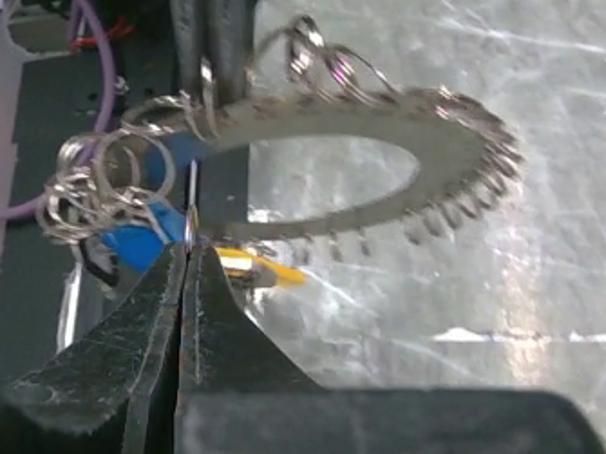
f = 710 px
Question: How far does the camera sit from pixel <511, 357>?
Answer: About 378 millimetres.

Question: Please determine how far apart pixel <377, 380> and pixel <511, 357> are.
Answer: About 67 millimetres.

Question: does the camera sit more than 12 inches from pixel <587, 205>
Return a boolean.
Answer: True

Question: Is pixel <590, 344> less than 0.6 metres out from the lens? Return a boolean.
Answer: True

